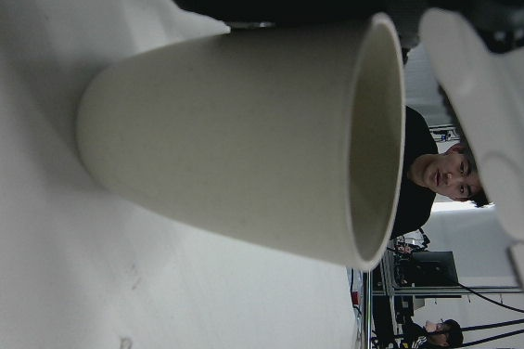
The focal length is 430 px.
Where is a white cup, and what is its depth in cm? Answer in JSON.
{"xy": [258, 136], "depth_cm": 10.5}
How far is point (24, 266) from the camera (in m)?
0.13
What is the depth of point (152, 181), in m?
0.13
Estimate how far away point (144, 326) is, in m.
0.18
